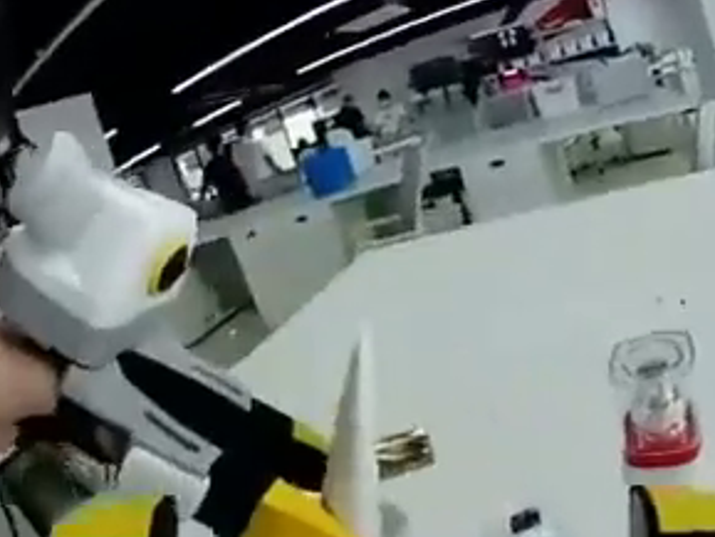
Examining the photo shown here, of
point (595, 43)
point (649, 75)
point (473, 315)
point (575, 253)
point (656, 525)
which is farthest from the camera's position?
point (595, 43)

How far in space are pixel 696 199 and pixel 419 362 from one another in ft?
2.031

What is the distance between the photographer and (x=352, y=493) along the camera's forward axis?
0.193 m

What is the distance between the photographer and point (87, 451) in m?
0.174

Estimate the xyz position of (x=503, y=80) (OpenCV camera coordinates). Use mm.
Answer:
(1389, -1830, 4677)

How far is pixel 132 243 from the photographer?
180 mm

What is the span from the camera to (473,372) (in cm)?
58.5

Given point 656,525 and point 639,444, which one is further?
point 639,444

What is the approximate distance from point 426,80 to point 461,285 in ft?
14.798

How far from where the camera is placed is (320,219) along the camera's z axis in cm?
289.1

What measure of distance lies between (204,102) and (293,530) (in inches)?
232.62

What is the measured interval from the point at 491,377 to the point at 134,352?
0.427m

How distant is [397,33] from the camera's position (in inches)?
203.70

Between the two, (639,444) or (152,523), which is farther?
(639,444)

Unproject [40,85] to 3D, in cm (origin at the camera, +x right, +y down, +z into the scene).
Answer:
(-299.1, -168.2, 400.3)

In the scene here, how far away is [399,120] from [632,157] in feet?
7.186

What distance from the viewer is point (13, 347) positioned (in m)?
0.176

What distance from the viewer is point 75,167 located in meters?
0.173

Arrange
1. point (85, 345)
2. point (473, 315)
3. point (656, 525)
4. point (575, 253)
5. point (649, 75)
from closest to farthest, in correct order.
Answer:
point (656, 525) < point (85, 345) < point (473, 315) < point (575, 253) < point (649, 75)

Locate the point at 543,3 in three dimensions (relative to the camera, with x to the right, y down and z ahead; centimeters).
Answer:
(187.2, -276.0, 465.3)

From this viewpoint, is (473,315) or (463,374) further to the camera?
(473,315)

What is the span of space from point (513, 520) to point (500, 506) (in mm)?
23

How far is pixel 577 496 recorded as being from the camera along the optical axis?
340 mm
